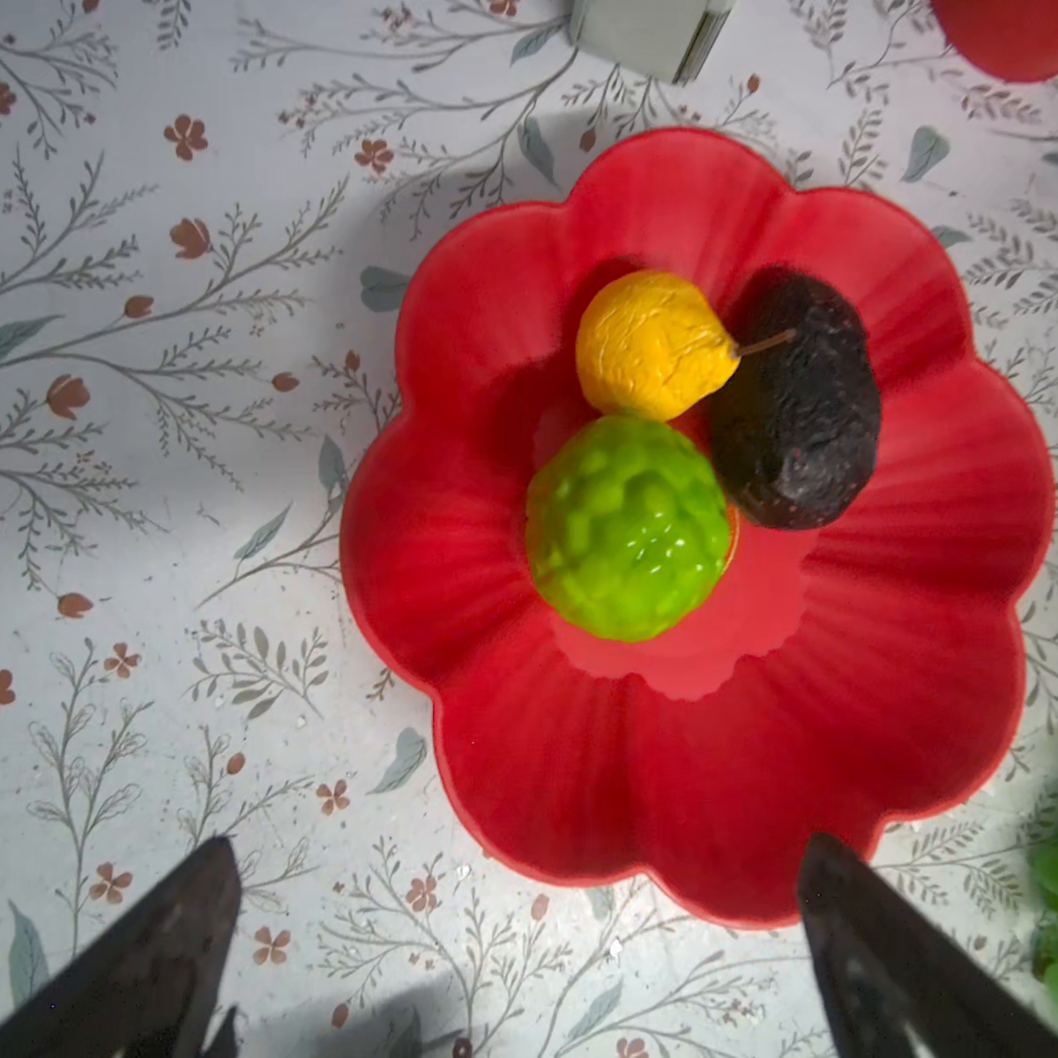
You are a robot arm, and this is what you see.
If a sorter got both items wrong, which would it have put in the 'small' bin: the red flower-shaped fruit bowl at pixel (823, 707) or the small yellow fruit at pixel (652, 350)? the red flower-shaped fruit bowl
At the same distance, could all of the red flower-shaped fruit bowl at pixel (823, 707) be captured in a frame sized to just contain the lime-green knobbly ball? no
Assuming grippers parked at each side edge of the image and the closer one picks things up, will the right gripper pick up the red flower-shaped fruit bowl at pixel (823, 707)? yes
